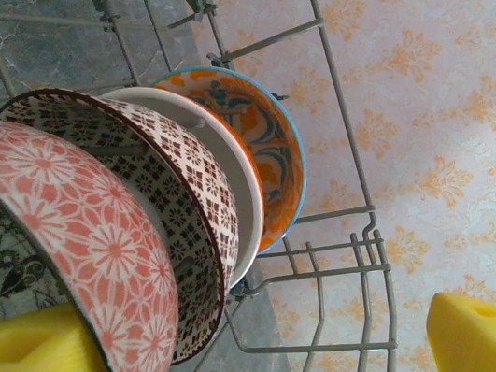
What is the Euclidean distance from the gripper fingertips to the orange floral bowl located at 250,109?
14.0 centimetres.
Side offset from my fingertips to the brown leaf-patterned bowl located at 167,156?
3.8 centimetres to the left.
How much does the wrist need to advance for the fingertips to be even with the brown leaf-patterned bowl located at 167,156?
4.4 centimetres.
